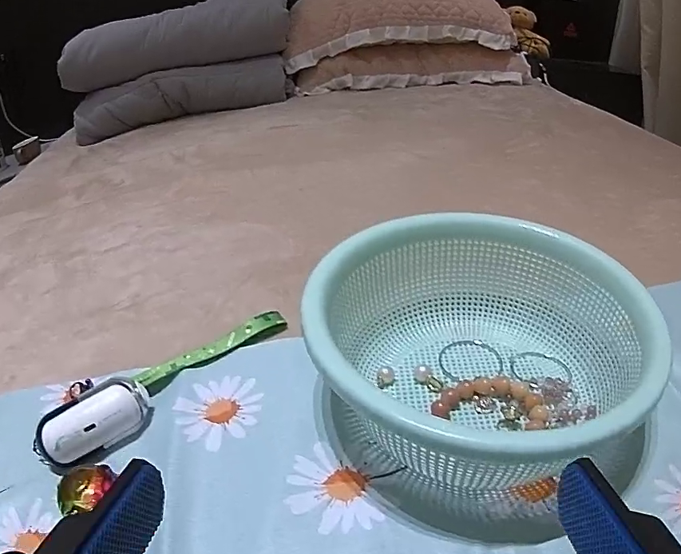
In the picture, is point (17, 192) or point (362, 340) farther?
point (17, 192)

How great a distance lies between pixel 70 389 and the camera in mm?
322

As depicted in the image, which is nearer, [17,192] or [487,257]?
[487,257]

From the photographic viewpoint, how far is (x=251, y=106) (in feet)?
4.096

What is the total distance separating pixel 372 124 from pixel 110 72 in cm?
75.5

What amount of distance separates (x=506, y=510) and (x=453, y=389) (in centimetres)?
8.6

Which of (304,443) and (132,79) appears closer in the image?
(304,443)

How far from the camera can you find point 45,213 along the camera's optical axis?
0.719 meters

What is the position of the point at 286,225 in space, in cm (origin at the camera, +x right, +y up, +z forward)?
(-5.9, 5.6, 53.2)

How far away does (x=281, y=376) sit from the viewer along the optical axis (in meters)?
0.323

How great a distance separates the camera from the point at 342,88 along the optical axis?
4.292 ft

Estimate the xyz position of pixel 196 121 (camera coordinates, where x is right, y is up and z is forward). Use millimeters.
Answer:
(-360, 393, 1159)

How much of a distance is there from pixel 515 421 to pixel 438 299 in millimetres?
116

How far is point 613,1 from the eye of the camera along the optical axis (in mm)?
1534

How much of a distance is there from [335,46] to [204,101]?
0.381 meters

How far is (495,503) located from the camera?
0.232 meters

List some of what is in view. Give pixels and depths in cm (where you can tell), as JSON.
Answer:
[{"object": "white oblong case", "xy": [93, 425], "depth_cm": 27.5}, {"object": "round mint-green plastic mesh basket", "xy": [639, 317]}]

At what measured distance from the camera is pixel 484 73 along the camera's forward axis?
1267mm
